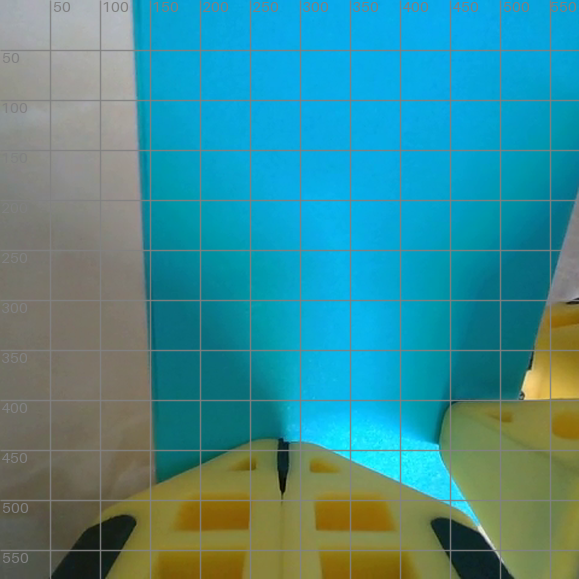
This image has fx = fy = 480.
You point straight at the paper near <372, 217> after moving 0.6 inches right and 1.8 inches up.
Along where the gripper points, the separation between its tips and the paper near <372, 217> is 0.6 inches.
